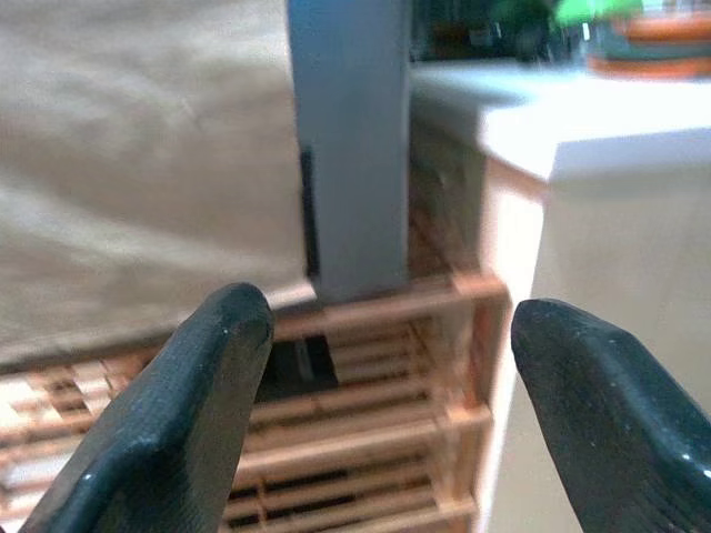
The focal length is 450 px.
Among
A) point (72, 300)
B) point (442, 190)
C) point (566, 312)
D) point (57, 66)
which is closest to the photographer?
point (566, 312)

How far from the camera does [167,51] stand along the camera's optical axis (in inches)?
10.39

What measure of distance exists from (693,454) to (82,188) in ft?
1.081

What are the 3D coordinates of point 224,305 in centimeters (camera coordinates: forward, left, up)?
(8.3, 2.5, -0.7)

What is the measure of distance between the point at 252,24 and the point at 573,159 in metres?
0.244

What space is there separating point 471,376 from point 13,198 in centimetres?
46.5

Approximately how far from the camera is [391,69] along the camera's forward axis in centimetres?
31.5

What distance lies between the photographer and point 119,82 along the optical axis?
265 mm

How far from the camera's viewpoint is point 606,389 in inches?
2.60

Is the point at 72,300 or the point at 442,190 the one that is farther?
the point at 442,190

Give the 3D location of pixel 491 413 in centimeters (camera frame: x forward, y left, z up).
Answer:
(54.3, -15.8, -17.9)

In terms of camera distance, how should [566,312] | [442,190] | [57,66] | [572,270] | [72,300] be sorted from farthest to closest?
1. [442,190]
2. [572,270]
3. [72,300]
4. [57,66]
5. [566,312]

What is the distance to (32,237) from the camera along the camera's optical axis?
11.53 inches

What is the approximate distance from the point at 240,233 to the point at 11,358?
7.62 inches

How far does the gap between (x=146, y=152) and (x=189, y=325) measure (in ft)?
0.829

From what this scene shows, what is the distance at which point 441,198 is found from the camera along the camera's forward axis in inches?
21.52

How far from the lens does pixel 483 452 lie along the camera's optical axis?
1.956 ft

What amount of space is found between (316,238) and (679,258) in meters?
0.356

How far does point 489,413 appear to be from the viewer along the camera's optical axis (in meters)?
0.542

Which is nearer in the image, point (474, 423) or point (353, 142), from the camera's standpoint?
point (353, 142)

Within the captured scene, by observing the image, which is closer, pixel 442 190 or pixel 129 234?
pixel 129 234

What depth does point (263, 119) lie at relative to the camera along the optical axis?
0.298 m

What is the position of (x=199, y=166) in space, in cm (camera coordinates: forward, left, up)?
(30.1, 10.9, 6.8)
